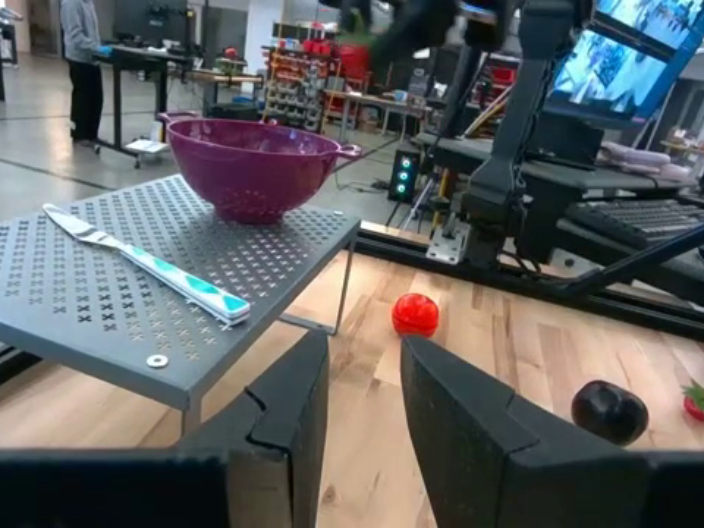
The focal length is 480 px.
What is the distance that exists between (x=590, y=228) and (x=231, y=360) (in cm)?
92.7

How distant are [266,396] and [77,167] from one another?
335.2 cm

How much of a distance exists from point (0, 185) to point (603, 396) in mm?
3017

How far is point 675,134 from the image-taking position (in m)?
4.236

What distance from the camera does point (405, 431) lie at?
0.428 m

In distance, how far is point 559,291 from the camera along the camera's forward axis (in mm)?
757

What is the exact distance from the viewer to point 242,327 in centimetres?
26.8

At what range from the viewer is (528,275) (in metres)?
0.801

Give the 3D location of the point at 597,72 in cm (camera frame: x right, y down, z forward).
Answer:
(59.0, -46.1, 118.0)

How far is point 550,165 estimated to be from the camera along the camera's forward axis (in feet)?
3.821

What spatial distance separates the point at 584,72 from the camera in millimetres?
1160

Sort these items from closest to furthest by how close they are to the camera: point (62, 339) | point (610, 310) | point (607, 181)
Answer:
point (62, 339), point (610, 310), point (607, 181)

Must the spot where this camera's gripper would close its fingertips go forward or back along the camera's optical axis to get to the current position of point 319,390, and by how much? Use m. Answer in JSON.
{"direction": "back", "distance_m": 0.029}

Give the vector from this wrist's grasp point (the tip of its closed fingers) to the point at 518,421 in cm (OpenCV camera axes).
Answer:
(2.0, 0.2, -4.3)

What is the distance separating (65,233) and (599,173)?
3.850 ft

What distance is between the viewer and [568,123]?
1.273 metres

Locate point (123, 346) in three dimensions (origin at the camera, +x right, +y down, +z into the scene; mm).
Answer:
(-114, 41, 229)

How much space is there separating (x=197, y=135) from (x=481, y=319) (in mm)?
439

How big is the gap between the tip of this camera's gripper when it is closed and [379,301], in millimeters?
547

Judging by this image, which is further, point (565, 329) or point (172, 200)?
point (565, 329)

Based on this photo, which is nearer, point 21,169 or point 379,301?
point 379,301

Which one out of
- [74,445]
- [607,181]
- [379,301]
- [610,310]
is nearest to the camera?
[74,445]

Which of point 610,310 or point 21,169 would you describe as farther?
point 21,169

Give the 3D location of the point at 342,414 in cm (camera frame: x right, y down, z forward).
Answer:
(-1.0, 13.9, 43.7)

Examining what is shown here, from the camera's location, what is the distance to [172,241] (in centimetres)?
36.2

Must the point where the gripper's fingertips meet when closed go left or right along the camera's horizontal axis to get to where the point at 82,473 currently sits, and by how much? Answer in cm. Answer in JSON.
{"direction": "left", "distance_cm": 2.3}

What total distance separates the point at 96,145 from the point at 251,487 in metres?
3.880
